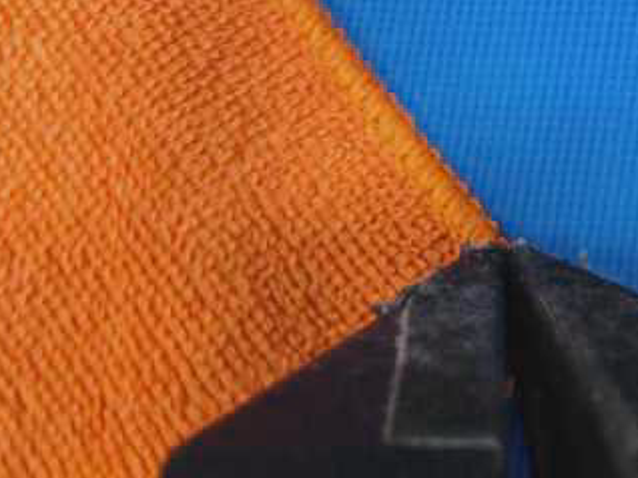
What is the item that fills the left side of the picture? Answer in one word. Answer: Cloth
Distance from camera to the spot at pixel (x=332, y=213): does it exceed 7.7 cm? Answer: yes
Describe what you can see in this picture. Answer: A textured orange cloth with a stitched edge fills most of the left side, lying against a bright blue surface with a fine grid texture. Dark gripper fingers reach in from the lower right and meet at the edge of the cloth.
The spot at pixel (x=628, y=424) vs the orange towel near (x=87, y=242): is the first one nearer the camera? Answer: yes
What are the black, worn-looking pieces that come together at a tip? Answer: They are the fingers of a gripper.
